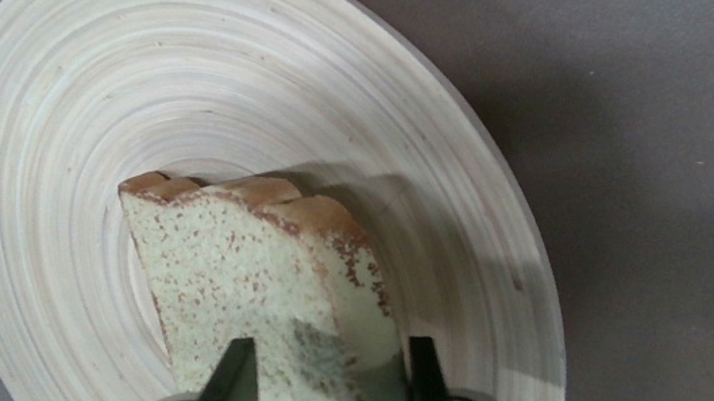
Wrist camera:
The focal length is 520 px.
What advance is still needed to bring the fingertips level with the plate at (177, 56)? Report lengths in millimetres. Roughly 50 millimetres.
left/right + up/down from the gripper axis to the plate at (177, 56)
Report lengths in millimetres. Move the gripper 61 millimetres left and 100 millimetres up.
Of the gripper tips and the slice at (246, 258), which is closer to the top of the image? The slice at (246, 258) is closer to the top edge than the gripper tips.
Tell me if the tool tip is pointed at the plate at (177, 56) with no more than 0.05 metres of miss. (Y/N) N
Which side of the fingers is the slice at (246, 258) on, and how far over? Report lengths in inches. It's 1.1 inches left.
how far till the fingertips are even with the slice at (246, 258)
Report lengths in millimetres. 13 millimetres from the fingertips.
